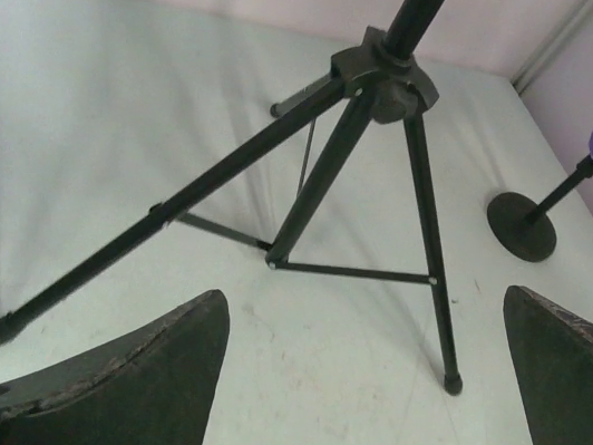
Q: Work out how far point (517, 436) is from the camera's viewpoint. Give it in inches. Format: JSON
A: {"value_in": 17.8}
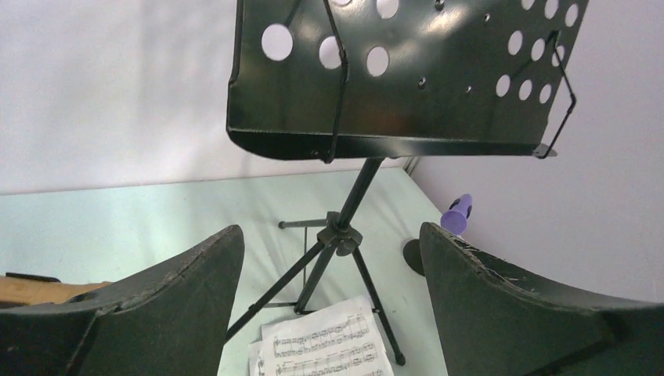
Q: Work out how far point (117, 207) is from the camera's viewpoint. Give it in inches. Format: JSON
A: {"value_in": 27.2}
